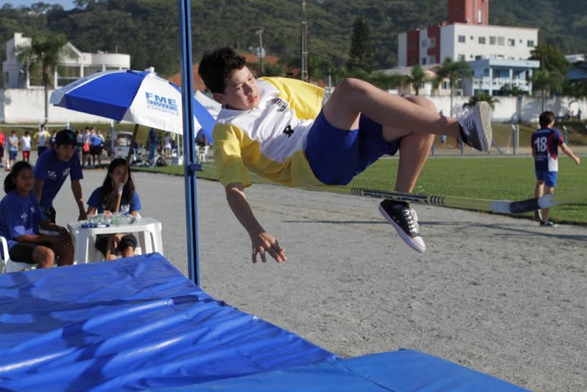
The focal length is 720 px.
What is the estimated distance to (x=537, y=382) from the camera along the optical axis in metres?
4.19

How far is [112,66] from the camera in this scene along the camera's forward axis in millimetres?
78188

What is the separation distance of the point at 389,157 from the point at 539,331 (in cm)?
2939

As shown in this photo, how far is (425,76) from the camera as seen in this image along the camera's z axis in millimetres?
74938

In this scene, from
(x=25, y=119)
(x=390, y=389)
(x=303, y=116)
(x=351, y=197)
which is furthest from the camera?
(x=25, y=119)

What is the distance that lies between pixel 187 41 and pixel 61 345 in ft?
7.82

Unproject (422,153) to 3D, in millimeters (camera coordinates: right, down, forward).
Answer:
(741, -245, 4141)

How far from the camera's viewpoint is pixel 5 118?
2219 inches

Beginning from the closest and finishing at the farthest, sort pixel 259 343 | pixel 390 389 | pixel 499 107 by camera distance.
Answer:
pixel 390 389, pixel 259 343, pixel 499 107

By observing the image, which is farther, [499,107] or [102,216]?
[499,107]

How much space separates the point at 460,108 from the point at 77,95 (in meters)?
4.08

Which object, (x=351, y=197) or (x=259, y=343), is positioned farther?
(x=351, y=197)

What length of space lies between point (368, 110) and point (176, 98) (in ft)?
11.6

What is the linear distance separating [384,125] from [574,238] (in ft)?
19.8

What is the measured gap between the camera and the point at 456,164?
2678cm

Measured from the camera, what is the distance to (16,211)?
6.40 metres

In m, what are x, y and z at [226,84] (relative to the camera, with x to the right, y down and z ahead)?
(-0.39, -0.66, 4.25)

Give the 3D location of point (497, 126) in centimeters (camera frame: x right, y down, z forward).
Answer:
(1747, -594, 6169)

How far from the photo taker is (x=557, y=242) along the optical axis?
8.99m

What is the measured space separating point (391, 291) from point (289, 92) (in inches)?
101

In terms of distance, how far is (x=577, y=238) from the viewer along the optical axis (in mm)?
9289

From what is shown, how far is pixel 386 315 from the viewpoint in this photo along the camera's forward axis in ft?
18.7

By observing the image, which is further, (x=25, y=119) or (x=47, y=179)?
(x=25, y=119)
